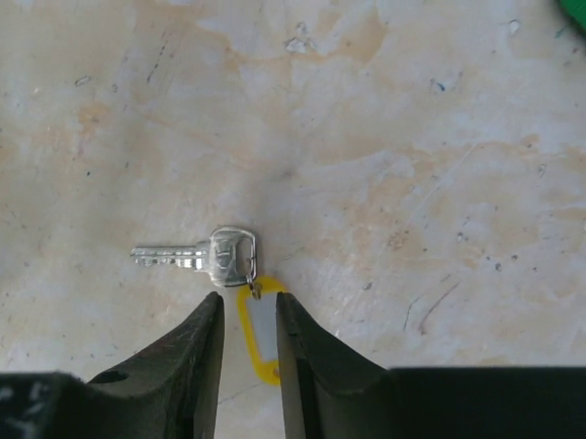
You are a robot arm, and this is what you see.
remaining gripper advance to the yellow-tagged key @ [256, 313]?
Approximately 0.007 m.
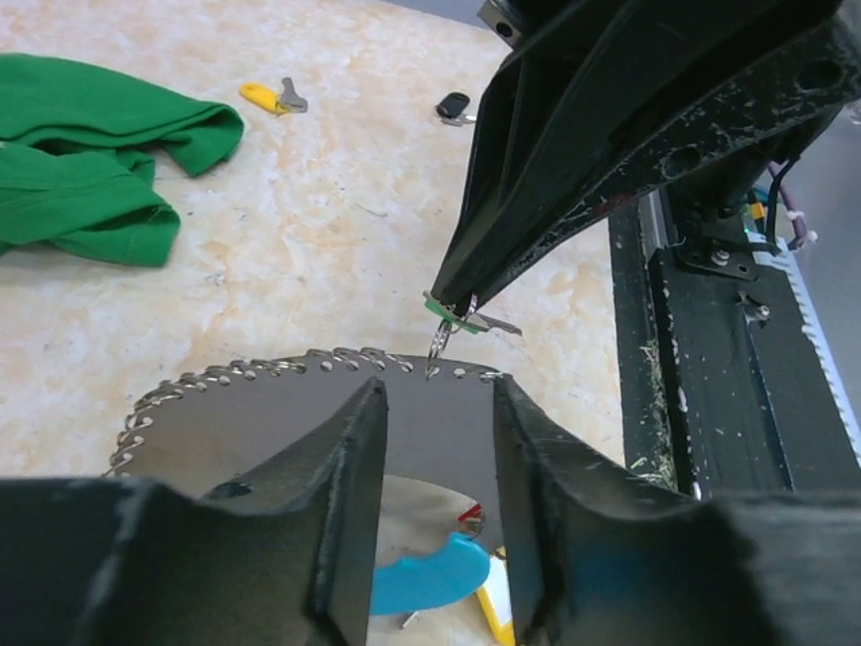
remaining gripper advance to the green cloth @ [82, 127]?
Approximately 0.228 m.
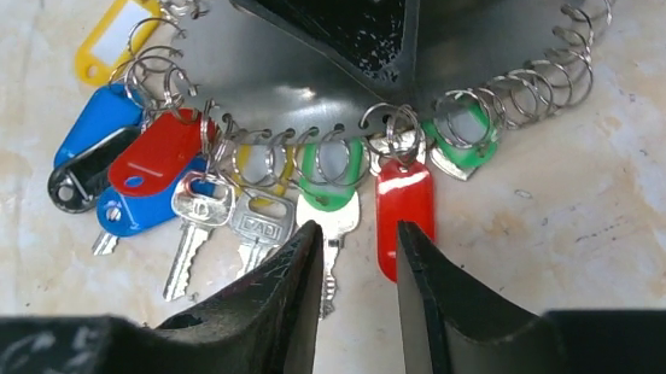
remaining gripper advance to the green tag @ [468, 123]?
Approximately 0.054 m.
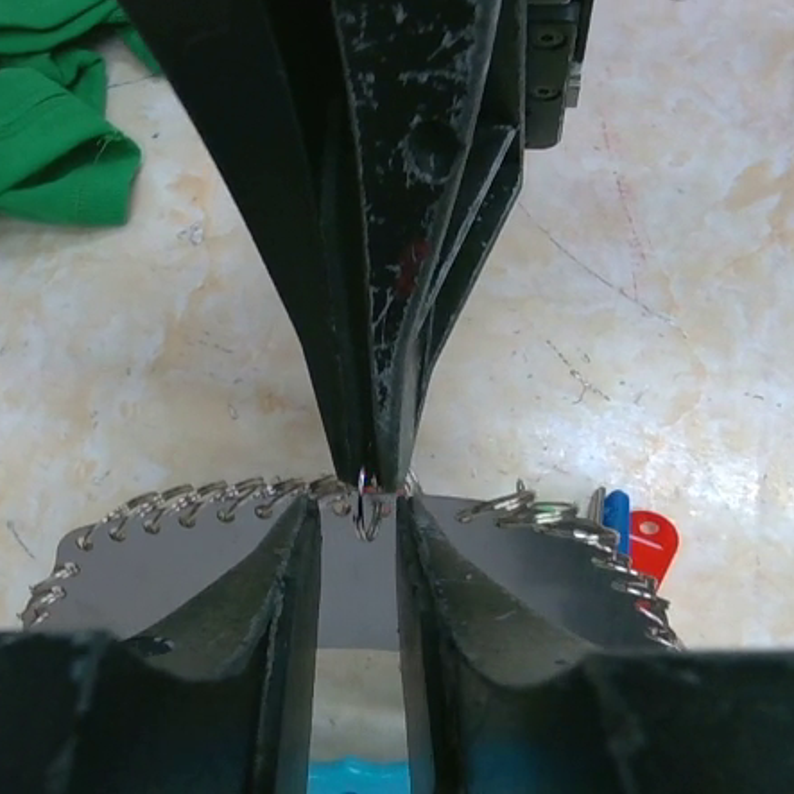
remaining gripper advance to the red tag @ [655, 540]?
Approximately 0.040 m.
